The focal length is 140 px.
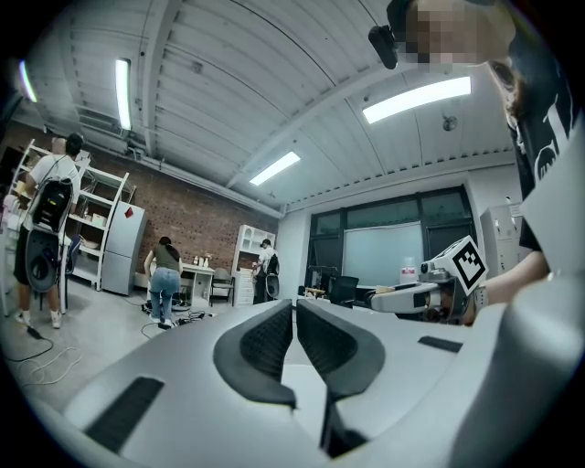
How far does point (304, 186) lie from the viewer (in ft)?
10.27

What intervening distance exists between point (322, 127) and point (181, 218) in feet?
10.44

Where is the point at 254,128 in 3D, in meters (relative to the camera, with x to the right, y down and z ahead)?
(-0.581, -1.561, 1.716)

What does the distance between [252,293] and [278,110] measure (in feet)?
11.00

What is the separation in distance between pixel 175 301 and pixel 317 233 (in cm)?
350.5

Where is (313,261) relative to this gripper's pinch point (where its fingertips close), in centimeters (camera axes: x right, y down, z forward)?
(50.0, 69.6, 347.7)

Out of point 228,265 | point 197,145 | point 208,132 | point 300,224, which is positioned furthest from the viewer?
point 300,224

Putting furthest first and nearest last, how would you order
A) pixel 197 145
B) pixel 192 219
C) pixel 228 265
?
pixel 228 265
pixel 192 219
pixel 197 145

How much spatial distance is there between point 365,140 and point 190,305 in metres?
4.04

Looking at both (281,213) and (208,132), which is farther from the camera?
(281,213)

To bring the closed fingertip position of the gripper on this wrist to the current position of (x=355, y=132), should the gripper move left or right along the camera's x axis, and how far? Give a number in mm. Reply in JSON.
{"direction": "right", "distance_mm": 847}

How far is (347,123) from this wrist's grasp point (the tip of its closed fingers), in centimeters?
216.6

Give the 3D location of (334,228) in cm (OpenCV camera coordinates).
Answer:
(101.7, -14.1, 341.0)

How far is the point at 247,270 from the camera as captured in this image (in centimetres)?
329.9

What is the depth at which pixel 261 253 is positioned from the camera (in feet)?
9.34

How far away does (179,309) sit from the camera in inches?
67.23

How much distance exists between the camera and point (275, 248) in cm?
414.2

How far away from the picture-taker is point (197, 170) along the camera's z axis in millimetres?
2723

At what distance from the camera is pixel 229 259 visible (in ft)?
10.69

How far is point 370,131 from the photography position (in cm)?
151.0

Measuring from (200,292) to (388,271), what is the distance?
12.517 ft

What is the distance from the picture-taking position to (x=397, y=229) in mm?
2350

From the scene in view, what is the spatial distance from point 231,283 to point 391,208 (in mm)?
3909

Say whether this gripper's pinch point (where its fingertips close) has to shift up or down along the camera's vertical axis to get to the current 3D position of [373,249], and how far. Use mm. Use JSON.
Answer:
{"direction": "down", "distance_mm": 283}

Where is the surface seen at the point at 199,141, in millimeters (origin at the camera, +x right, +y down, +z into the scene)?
(-1668, -1642, 1899)

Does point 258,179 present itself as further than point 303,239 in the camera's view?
No

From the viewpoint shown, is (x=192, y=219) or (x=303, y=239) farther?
(x=303, y=239)
